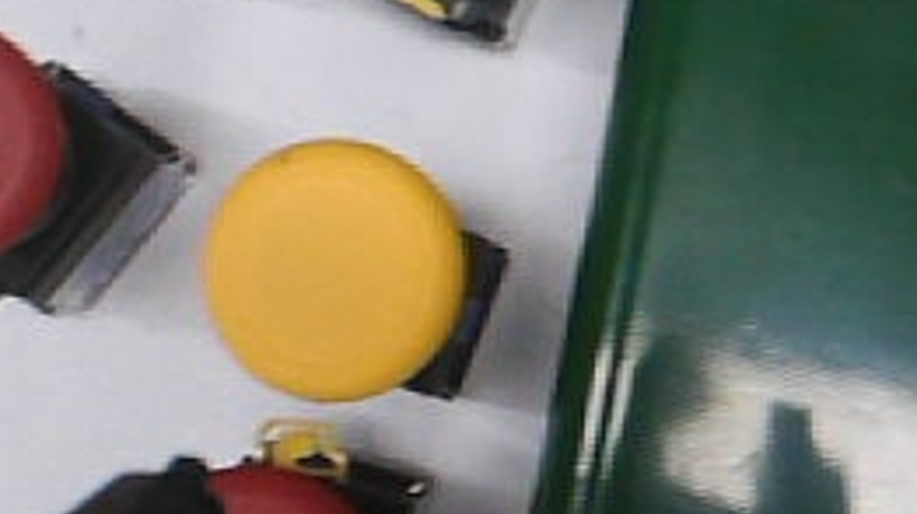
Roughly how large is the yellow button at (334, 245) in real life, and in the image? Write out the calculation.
Physical span ≈ 3.7 cm
Endpoints: (334, 141), (334, 400)
Span in the image = 400 - 141 = 259 px
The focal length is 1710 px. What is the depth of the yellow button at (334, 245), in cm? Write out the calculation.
Distance from the camera = focal length · physical span / span in the image = 1710 · 3.7 / 259 = 24.4 cm
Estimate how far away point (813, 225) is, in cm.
25.7
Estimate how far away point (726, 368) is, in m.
0.254
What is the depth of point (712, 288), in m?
0.255
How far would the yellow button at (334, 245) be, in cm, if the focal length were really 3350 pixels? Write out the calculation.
Distance from the camera = focal length · physical span / span in the image = 3350 · 3.7 / 259 = 47.9 cm
